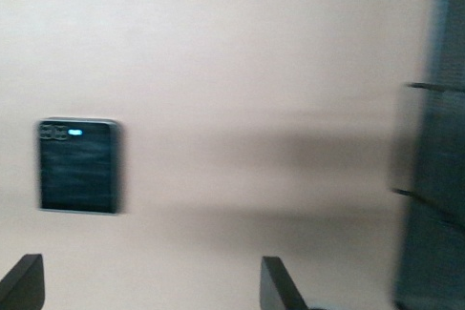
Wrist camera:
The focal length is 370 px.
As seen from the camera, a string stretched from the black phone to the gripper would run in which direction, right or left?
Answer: right
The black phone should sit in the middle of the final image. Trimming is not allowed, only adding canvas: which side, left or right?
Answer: left
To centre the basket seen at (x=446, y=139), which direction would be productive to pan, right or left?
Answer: right
